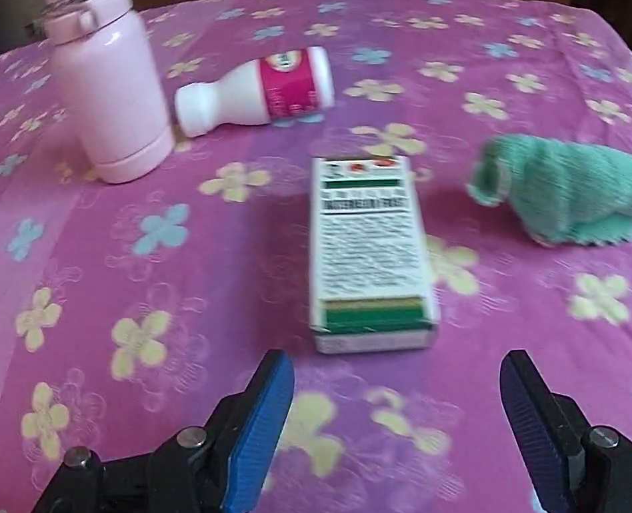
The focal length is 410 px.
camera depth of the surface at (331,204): 19.6 cm
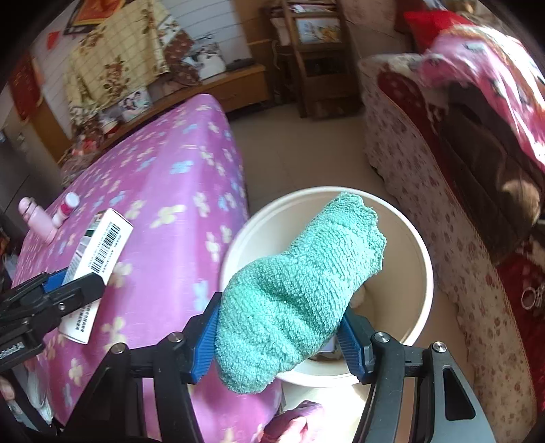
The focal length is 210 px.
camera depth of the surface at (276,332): 8.7 cm
